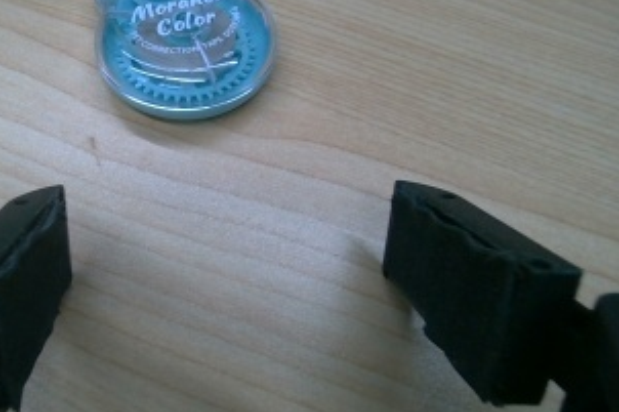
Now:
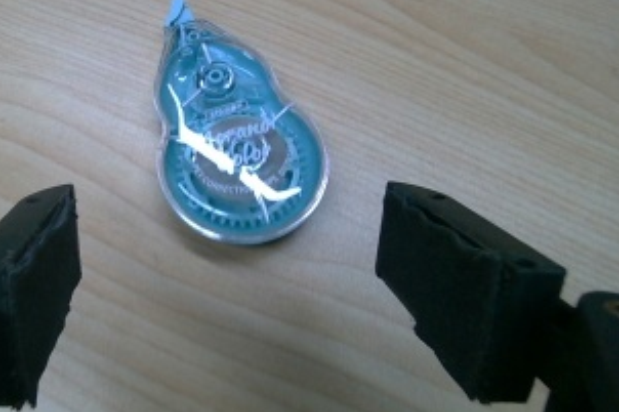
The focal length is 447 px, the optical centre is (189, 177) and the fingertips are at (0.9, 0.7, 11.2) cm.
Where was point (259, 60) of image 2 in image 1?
out of view
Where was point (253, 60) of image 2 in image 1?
out of view
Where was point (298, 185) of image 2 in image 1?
[248, 64]
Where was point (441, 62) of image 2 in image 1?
out of view
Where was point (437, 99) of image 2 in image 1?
out of view
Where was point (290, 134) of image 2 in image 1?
[237, 21]
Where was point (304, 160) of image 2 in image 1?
[252, 42]
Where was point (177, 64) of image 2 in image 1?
out of view
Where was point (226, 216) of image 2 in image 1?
[170, 92]
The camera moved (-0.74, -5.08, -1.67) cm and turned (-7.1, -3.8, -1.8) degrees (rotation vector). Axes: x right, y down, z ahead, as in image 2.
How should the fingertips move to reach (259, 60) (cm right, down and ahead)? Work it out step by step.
Same point in image 1: out of view, so can't triangulate
Depth ≈ 15.0 cm
Right of the camera = (x - centre x) · depth / focal length = (259 - 189) · 15.0 / 447 = 2.3 cm
Down from the camera = (y - centre y) · depth / focal length = (60 - 177) · 15.0 / 447 = -3.9 cm
From the fingertips = (right, down, depth) - fingertips = (2.3, -3.9, 15.0) - (0.9, 0.7, 11.2) = (1.4, -4.6, 3.8) cm
If I closed now, would that point be between the fingertips? no
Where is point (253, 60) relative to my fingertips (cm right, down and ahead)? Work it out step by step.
Same point in image 1: out of view, so can't triangulate
Depth ≈ 14.9 cm
Right of the camera = (x - centre x) · depth / focal length = (253 - 189) · 14.9 / 447 = 2.1 cm
Down from the camera = (y - centre y) · depth / focal length = (60 - 177) · 14.9 / 447 = -3.9 cm
From the fingertips = (right, down, depth) - fingertips = (2.1, -3.9, 14.9) - (0.9, 0.7, 11.2) = (1.2, -4.6, 3.7) cm
If I closed now, would that point be between the fingertips? no
